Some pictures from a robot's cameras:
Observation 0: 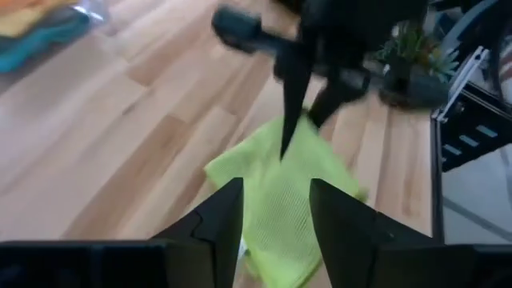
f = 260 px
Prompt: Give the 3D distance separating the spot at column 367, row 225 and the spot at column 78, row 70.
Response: approx 15 inches

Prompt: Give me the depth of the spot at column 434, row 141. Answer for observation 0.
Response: Roughly 19 inches from the viewpoint.

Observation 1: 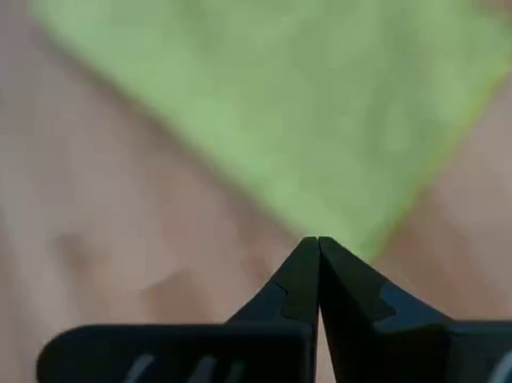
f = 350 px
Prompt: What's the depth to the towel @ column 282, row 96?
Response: Estimated at 8 inches.

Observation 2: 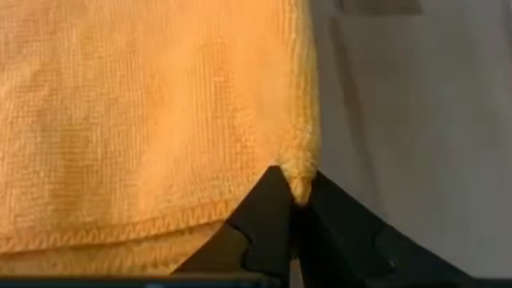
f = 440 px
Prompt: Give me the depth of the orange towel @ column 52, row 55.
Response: About 6 inches from the camera.

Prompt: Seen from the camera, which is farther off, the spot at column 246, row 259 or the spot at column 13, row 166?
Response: The spot at column 13, row 166, it's more distant.

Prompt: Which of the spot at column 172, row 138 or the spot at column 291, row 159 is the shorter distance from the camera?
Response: It looks like the spot at column 291, row 159 is nearer.

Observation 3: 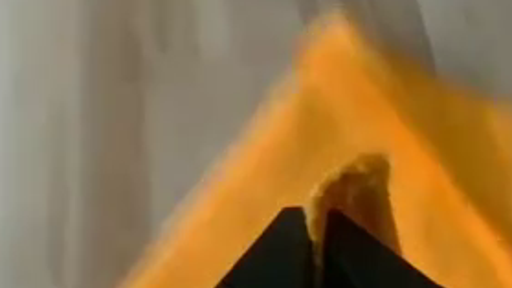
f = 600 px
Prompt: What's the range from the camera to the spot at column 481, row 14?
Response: Somewhere near 10 inches.

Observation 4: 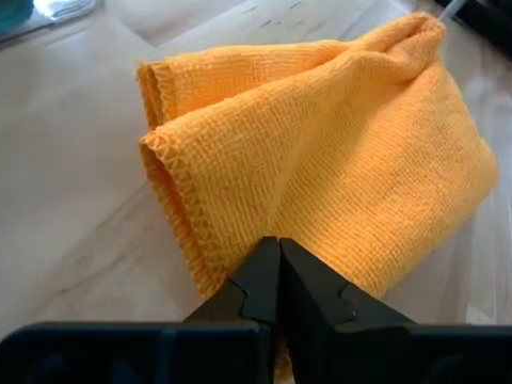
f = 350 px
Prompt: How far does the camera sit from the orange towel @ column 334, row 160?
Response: The depth is 5 inches.

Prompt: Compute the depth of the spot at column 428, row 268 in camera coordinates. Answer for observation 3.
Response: Around 8 inches.

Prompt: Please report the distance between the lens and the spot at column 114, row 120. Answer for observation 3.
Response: The camera is 11 inches from the spot at column 114, row 120.

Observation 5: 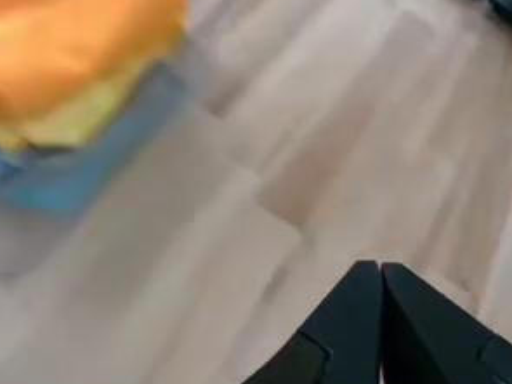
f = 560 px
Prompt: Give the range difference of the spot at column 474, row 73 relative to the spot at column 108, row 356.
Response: 8 inches farther.

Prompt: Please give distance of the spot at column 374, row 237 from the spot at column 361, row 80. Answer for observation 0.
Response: Looks like 7 inches.

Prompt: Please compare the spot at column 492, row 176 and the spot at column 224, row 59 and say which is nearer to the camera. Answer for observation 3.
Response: The spot at column 492, row 176, I think.

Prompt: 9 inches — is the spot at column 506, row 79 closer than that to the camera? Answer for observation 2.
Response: yes

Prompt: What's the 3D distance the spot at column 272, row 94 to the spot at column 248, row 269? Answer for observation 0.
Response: Roughly 10 inches.

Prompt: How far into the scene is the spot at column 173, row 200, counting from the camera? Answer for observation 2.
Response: It's about 5 inches away.

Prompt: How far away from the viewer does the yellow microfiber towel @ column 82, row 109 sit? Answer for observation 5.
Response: Estimated at 13 inches.

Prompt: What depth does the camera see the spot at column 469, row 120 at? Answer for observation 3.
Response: Roughly 9 inches from the viewpoint.

